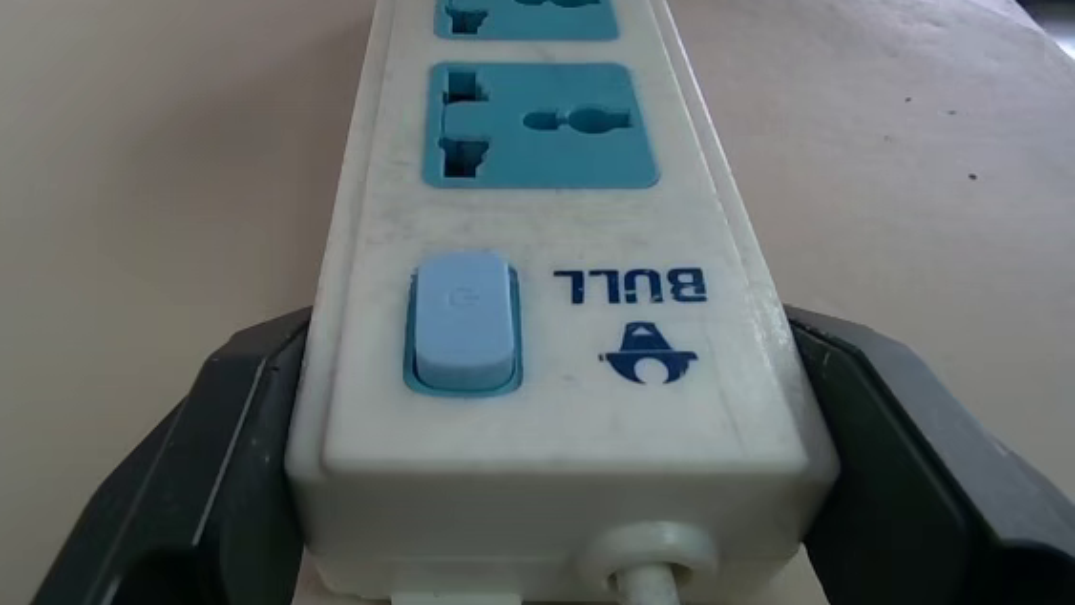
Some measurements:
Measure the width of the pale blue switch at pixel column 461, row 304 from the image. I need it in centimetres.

1.1 cm.

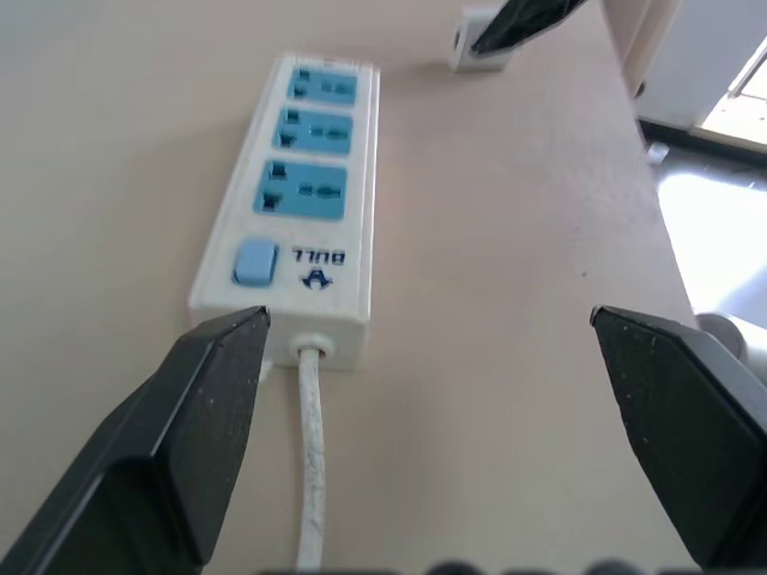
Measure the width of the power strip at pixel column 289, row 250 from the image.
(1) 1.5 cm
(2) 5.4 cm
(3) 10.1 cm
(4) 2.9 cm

2

